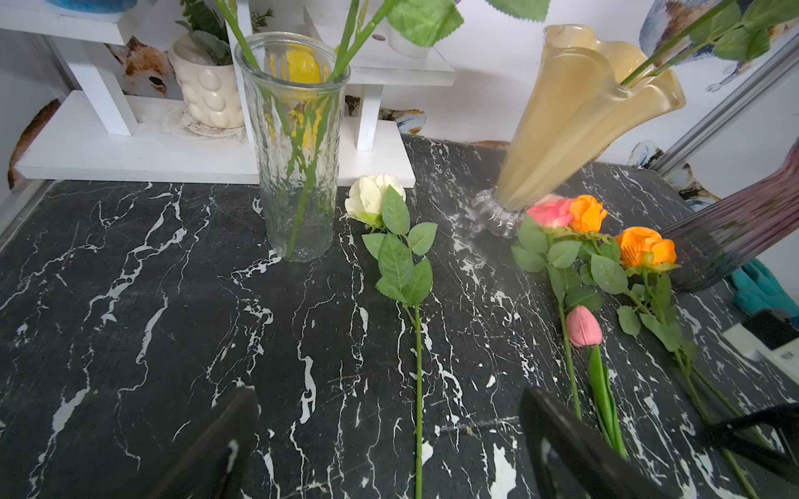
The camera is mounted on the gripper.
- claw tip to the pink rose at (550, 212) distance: 412 mm
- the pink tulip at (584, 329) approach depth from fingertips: 186 mm
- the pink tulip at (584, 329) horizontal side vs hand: right
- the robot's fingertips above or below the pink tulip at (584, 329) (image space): below
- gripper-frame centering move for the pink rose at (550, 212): right by 239 mm and down by 62 mm
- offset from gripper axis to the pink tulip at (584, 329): right by 226 mm and down by 144 mm
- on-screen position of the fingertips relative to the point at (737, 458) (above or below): above
